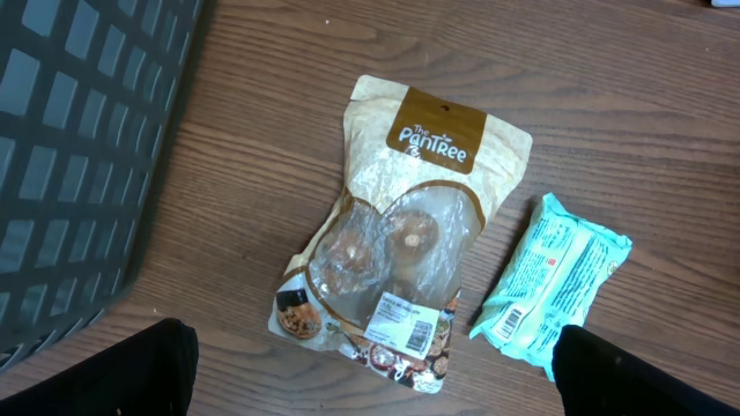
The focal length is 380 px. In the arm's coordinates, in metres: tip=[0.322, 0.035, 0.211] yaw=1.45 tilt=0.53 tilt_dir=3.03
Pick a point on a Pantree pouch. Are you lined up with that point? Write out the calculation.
Pantree pouch: at (365, 302)
Going straight down, the gripper lands at: (370, 272)
Gap right in the image ~ -0.003 m
Gap up in the image ~ -0.022 m
Image right, in the arm's axes = (cos(yaw), sin(yaw)) = (cos(1.45), sin(1.45)) = (0.121, 0.993)
Image up, in the arm's axes = (-sin(yaw), cos(yaw)) = (-0.993, 0.121)
Move = gap right * image right + gap up * image up = -0.003 * (0.121, 0.993) + (-0.022) * (-0.993, 0.121) = (0.021, -0.006) m
Target = tip + move = (0.322, 0.035) + (0.021, -0.006) = (0.343, 0.029) m
Length of the move = sqrt(0.021**2 + (-0.006)**2) = 0.022 m
Lined up (within 0.02 m)? 0.022 >= 0.02, so no
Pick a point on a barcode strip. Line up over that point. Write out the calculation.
Barcode strip: at (417, 342)
Going straight down, the gripper lands at: (370, 272)
Gap right in the image ~ 0.035 m
Gap up in the image ~ -0.051 m
Image right, in the arm's axes = (cos(yaw), sin(yaw)) = (cos(1.45), sin(1.45)) = (0.121, 0.993)
Image up, in the arm's axes = (-sin(yaw), cos(yaw)) = (-0.993, 0.121)
Move = gap right * image right + gap up * image up = 0.035 * (0.121, 0.993) + (-0.051) * (-0.993, 0.121) = (0.055, 0.029) m
Target = tip + move = (0.322, 0.035) + (0.055, 0.029) = (0.377, 0.064) m
Length of the move = sqrt(0.055**2 + 0.029**2) = 0.062 m
Lined up to begin with (within 0.02 m)? 0.062 >= 0.02, so no
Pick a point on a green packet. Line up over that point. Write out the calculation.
Green packet: at (571, 252)
Going straight down, the gripper lands at: (370, 272)
Gap right in the image ~ 0.152 m
Gap up in the image ~ 0.016 m
Image right, in the arm's axes = (cos(yaw), sin(yaw)) = (cos(1.45), sin(1.45)) = (0.121, 0.993)
Image up, in the arm's axes = (-sin(yaw), cos(yaw)) = (-0.993, 0.121)
Move = gap right * image right + gap up * image up = 0.152 * (0.121, 0.993) + 0.016 * (-0.993, 0.121) = (0.003, 0.153) m
Target = tip + move = (0.322, 0.035) + (0.003, 0.153) = (0.325, 0.188) m
Length of the move = sqrt(0.003**2 + 0.153**2) = 0.153 m
Lined up to begin with (within 0.02 m)? 0.153 >= 0.02, so no
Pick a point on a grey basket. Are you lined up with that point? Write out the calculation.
Grey basket: at (98, 56)
Going straight down, the gripper lands at: (370, 272)
Gap right in the image ~ -0.141 m
Gap up in the image ~ 0.118 m
Image right, in the arm's axes = (cos(yaw), sin(yaw)) = (cos(1.45), sin(1.45)) = (0.121, 0.993)
Image up, in the arm's axes = (-sin(yaw), cos(yaw)) = (-0.993, 0.121)
Move = gap right * image right + gap up * image up = -0.141 * (0.121, 0.993) + 0.118 * (-0.993, 0.121) = (-0.134, -0.126) m
Target = tip + move = (0.322, 0.035) + (-0.134, -0.126) = (0.188, -0.091) m
Length of the move = sqrt((-0.134)**2 + (-0.126)**2) = 0.184 m
Lined up (within 0.02 m)? 0.184 >= 0.02, so no
